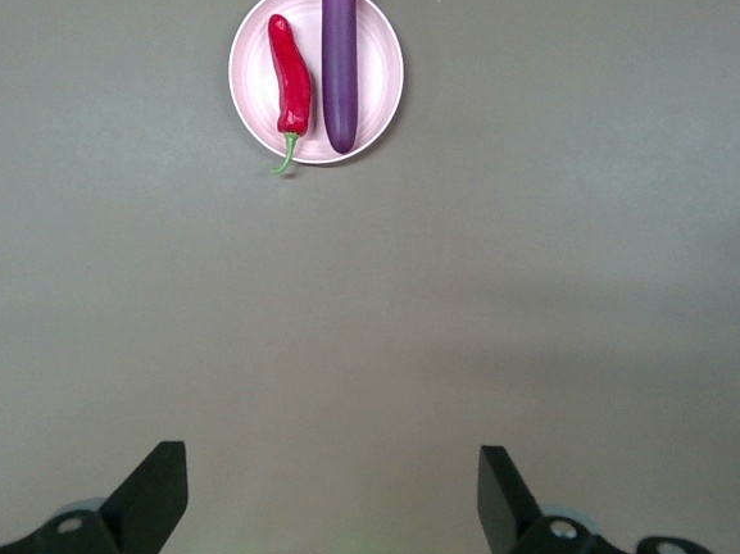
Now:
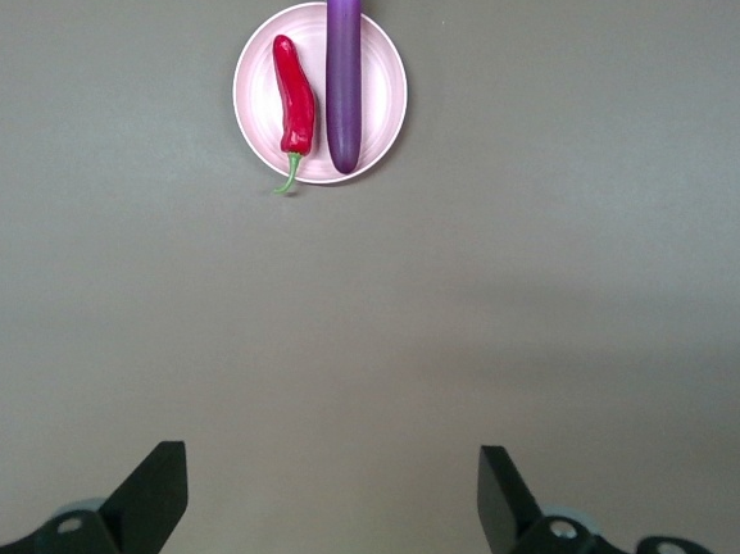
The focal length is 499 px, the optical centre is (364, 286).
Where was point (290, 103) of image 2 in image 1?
[286, 82]
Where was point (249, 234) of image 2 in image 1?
[247, 216]
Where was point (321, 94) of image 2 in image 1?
[317, 73]
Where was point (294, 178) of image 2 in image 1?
[291, 159]
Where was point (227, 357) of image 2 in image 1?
[226, 340]
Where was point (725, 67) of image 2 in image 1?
[723, 42]
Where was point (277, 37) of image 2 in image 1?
[272, 17]
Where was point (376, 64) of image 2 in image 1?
[372, 44]
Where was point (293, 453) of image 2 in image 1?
[293, 435]
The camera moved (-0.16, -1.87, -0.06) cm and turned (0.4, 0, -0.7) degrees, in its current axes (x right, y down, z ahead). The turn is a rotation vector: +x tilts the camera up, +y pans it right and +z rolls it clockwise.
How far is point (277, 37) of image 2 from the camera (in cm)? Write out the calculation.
Same point in image 1: (272, 17)
Lens distortion: small
Corrected for the turn = (272, 17) rotated by (-0.4, 0, 0.7) degrees = (276, 20)
Disparity in y = 20 - 37 = -17 px
Pixels from centre = 20 - 286 = -266 px
Depth = (focal length · move down - pixels from centre · move ahead) / disparity = (499 · (-1.87) - (-266) · (-0.06)) / (-17) = (-933.13 - 15.96) / (-17) = -949.09 / (-17) = 55.8 cm
